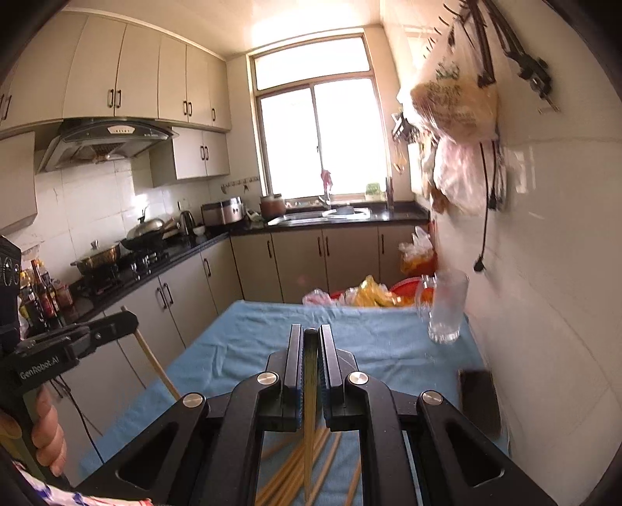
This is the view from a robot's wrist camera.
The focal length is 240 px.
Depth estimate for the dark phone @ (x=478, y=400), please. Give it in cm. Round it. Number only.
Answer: 29
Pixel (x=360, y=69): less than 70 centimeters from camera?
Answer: nope
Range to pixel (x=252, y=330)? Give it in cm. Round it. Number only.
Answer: 62
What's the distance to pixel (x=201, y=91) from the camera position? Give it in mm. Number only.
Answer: 1445
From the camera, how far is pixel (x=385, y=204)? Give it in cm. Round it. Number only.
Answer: 190
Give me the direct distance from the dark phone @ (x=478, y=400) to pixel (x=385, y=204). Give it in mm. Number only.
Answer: 1828
